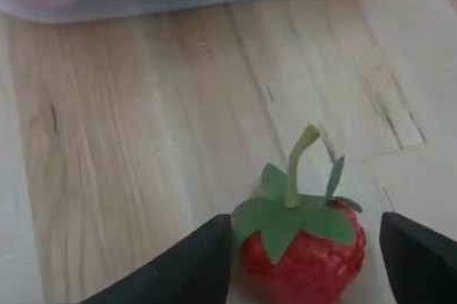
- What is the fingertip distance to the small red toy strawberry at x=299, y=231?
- 2.2 centimetres
